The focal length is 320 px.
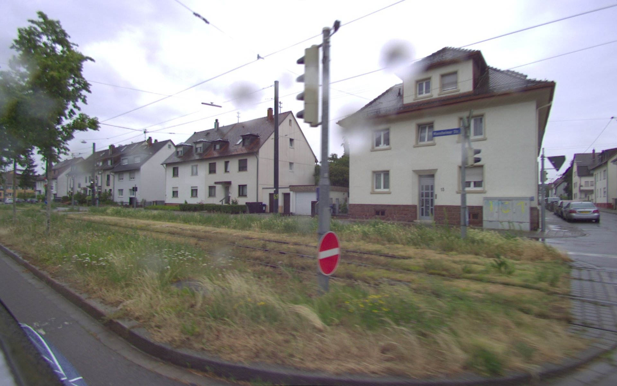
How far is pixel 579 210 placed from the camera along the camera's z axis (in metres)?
22.4

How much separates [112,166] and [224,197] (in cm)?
3438

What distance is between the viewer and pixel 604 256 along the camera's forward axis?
8306mm

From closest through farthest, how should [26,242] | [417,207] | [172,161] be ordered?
[26,242]
[417,207]
[172,161]

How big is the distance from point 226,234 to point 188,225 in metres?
5.65

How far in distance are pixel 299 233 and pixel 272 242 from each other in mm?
2421

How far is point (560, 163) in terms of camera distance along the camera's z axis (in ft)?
50.8

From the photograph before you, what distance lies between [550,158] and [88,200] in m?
66.6

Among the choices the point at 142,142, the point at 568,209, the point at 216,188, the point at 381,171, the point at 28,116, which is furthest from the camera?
the point at 142,142

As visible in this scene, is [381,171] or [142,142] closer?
[381,171]

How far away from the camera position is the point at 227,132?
43.0 metres

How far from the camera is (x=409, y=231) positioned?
1181 centimetres

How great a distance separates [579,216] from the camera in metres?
22.3

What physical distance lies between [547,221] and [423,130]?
7995mm

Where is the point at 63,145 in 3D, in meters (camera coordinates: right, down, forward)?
(-7.41, -1.39, 9.88)

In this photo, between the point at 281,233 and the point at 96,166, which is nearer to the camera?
the point at 281,233

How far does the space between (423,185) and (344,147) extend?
50.8m

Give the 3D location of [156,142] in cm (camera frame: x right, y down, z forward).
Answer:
(-2784, -915, 6061)

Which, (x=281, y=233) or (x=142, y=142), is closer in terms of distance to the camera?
(x=281, y=233)

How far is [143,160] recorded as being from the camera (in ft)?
176

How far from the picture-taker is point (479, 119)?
1791 cm

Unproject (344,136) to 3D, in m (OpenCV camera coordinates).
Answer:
(8.97, -11.67, 69.91)

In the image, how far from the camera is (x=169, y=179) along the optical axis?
45677 millimetres
